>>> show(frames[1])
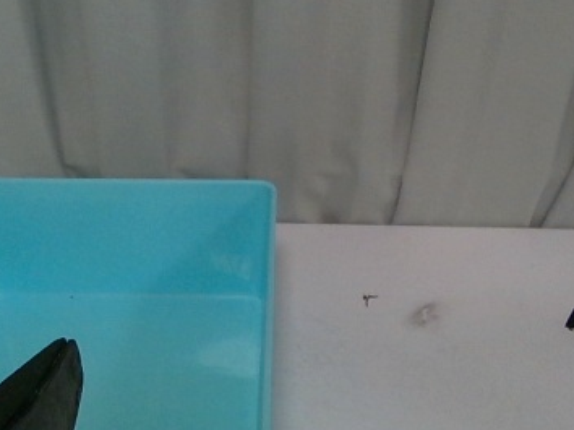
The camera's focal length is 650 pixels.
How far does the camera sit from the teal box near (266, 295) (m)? 0.393 m, roughly.
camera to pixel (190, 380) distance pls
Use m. Estimated at 0.437 m.
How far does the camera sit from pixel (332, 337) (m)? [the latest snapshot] Looks like 0.484 m.
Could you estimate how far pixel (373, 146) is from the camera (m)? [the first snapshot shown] It's about 0.554 m away.
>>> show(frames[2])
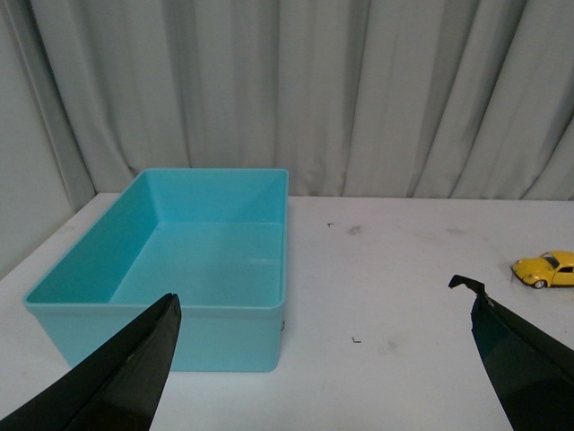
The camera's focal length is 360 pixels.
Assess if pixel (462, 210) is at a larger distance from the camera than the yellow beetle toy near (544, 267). yes
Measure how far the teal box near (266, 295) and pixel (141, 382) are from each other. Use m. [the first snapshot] The distance is about 0.115 m.
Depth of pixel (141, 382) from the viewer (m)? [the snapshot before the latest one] It's about 0.435 m away.
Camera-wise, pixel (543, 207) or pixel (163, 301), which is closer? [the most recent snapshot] It's pixel (163, 301).
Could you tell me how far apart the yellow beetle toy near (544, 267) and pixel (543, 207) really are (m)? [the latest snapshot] Estimated: 0.296 m.
